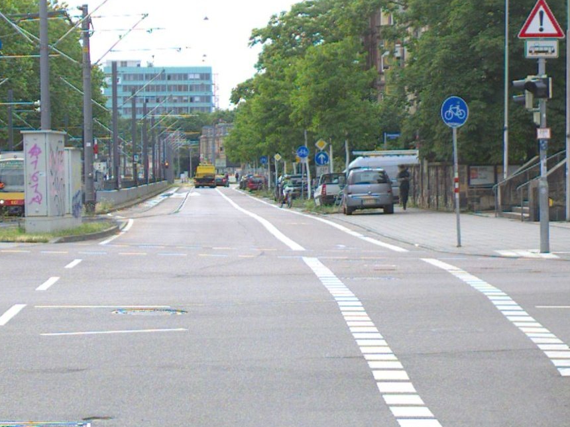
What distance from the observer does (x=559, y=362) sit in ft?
59.0

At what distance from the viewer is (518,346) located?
19.2 m

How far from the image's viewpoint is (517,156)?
7810 cm

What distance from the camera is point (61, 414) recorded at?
1446cm

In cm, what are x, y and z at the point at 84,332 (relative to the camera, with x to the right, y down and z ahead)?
(-181, 106, 2046)

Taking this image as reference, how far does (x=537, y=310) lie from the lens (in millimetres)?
23668

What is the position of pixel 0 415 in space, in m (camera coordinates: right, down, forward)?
(-1.81, 1.27, 14.37)

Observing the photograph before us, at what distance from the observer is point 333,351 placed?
62.0 ft

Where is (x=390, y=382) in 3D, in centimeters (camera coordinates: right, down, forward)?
(76, 122, 1642)

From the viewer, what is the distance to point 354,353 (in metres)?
18.6

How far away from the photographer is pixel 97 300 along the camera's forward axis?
82.0 ft

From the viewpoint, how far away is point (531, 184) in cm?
6924
